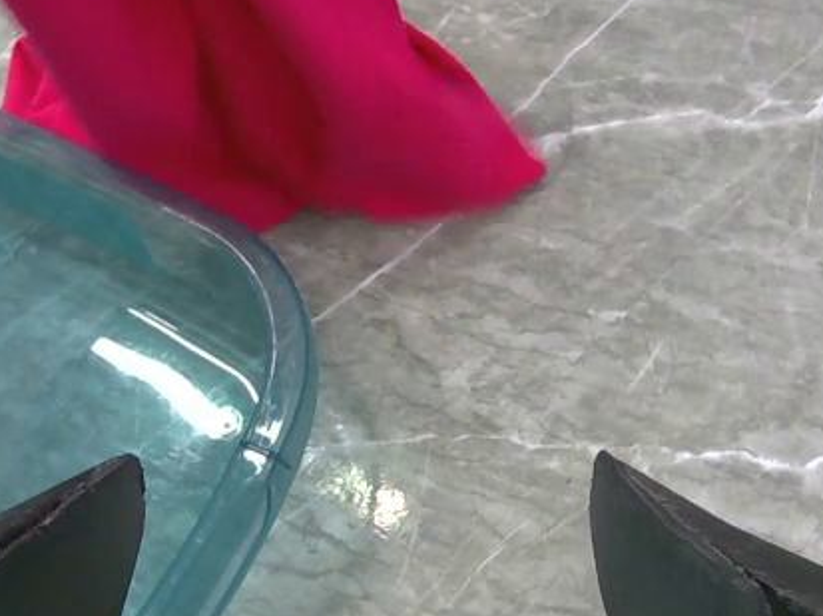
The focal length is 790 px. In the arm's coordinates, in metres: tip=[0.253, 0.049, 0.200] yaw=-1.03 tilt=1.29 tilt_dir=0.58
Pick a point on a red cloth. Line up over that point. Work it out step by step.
Red cloth: pixel (212, 44)
Going straight down, the gripper lands at: (448, 610)
Offset right in the picture: about -0.083 m
Offset up in the picture: about 0.212 m
Picture right, in the arm's axes = (cos(yaw), sin(yaw)) = (cos(-1.03), sin(-1.03)) = (0.515, -0.857)
Picture up, in the arm's axes = (-sin(yaw), cos(yaw)) = (0.857, 0.515)
Move = offset right * picture right + offset up * picture up = -0.083 * (0.515, -0.857) + 0.212 * (0.857, 0.515) = (0.139, 0.180) m
Target = tip + move = (0.253, 0.049) + (0.139, 0.180) = (0.392, 0.229) m
Distance to move = sqrt(0.139^2 + 0.180^2) = 0.227 m
Lined up already (within 0.02 m)? 0.227 >= 0.02, so no
